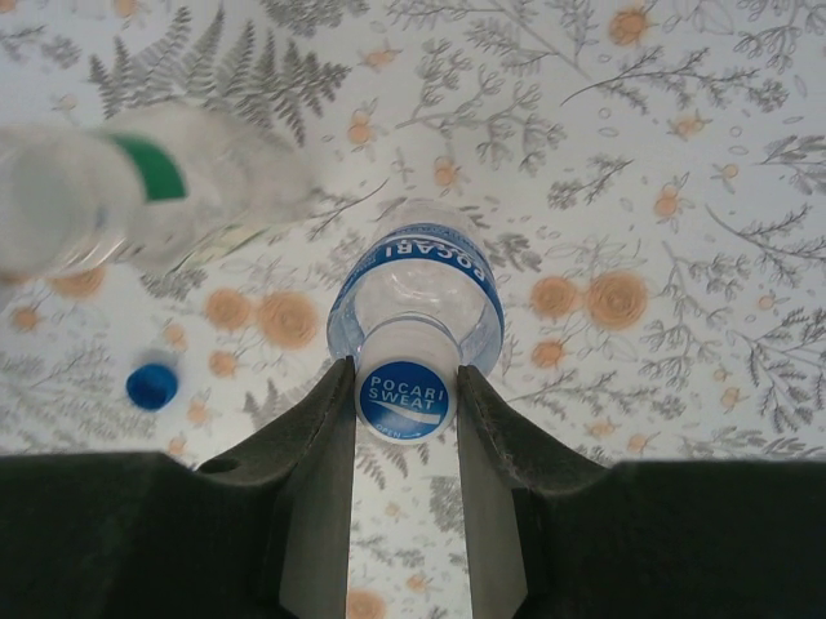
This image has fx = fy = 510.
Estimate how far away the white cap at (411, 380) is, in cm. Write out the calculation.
Real size ~ 2.8 cm
Edge pixels: (356, 377), (455, 384)
Apparent size = sqrt((455 - 356)**2 + (384 - 377)**2) = 99 px
Distance from the camera = focal length * real size / apparent size = 510 * 2.8 / 99 = 14.4 cm
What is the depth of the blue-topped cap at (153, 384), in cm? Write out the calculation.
Real size ~ 3.4 cm
Edge pixels: (134, 404), (169, 369)
Apparent size = sqrt((169 - 134)**2 + (404 - 369)**2) = 49 px
Distance from the camera = focal length * real size / apparent size = 510 * 3.4 / 49 = 35.4 cm
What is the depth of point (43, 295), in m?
0.341
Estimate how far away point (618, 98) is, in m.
0.300
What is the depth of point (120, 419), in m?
0.362
